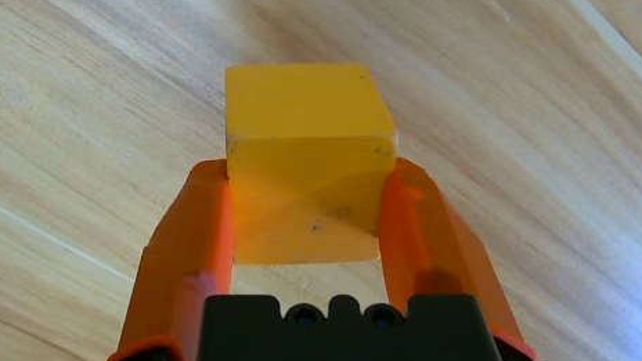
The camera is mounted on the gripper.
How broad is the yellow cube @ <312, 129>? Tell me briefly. The yellow cube @ <312, 129> measures 0.04 metres across.
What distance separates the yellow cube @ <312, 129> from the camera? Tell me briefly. The distance from the camera to the yellow cube @ <312, 129> is 0.13 metres.
